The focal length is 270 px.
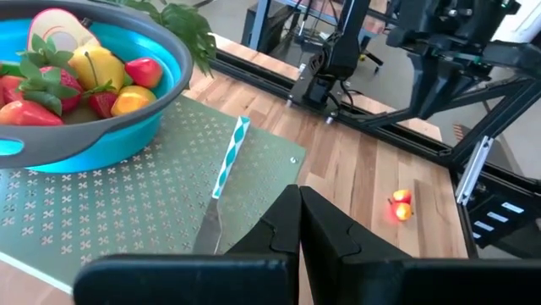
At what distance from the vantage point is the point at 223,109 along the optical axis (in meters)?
0.593

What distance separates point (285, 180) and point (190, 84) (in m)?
0.435

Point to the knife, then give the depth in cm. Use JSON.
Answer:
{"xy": [221, 186], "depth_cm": 25.9}

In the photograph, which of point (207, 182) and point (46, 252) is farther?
point (207, 182)

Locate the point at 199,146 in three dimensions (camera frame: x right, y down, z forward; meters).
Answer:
(-0.078, -0.009, 0.294)

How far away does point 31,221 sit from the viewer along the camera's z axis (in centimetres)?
19.9

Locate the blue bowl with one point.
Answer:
(102,144)

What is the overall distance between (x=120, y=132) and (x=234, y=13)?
3475 millimetres

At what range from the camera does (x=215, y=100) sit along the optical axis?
0.610 meters

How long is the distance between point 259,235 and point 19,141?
0.539ft

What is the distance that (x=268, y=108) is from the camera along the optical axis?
2.091 ft

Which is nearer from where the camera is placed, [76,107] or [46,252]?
[46,252]

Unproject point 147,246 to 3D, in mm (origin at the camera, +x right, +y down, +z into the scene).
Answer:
(-95, 69, 208)

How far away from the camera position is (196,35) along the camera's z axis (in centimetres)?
37.2

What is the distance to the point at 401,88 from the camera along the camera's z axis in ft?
9.650

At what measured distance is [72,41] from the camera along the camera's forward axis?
261 millimetres

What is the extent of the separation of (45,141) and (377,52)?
391.8cm

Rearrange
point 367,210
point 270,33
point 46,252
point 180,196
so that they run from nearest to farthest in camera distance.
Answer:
point 46,252 < point 180,196 < point 367,210 < point 270,33

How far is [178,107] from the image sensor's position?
330 mm
